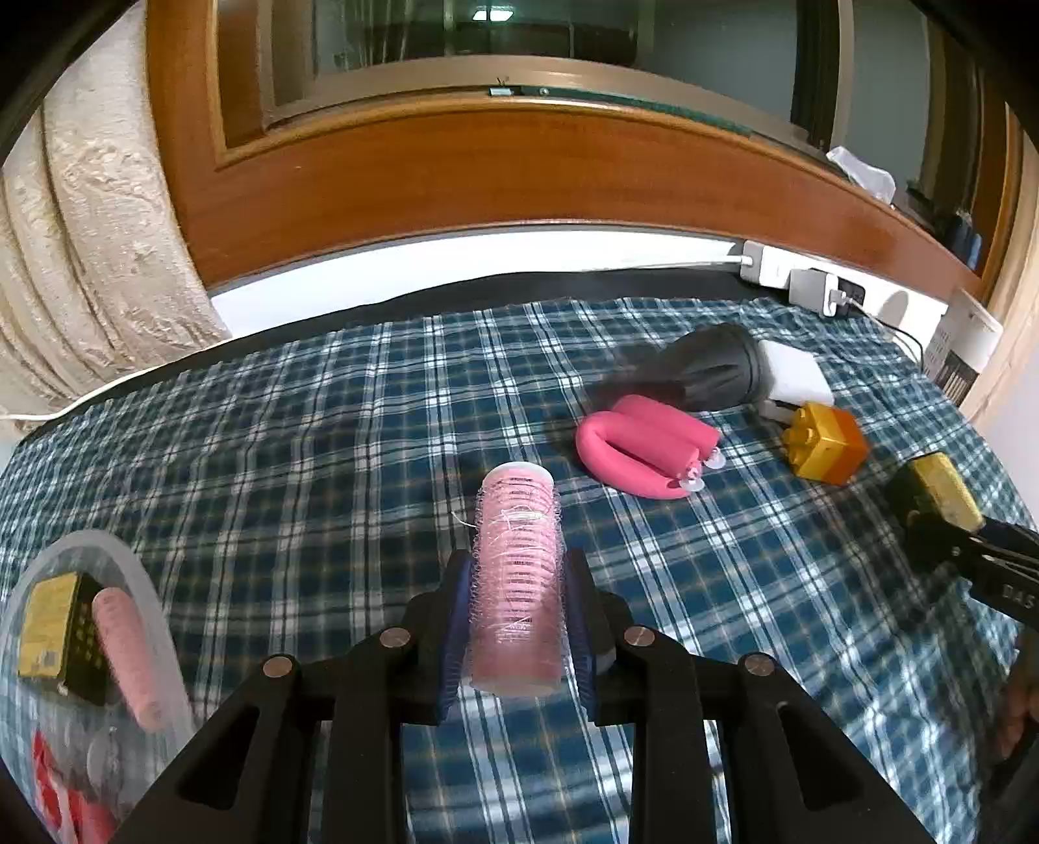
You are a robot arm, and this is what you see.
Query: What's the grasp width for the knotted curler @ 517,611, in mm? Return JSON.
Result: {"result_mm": 24}
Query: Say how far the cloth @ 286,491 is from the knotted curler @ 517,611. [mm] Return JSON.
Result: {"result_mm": 144}
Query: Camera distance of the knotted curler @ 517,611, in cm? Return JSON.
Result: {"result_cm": 10.0}
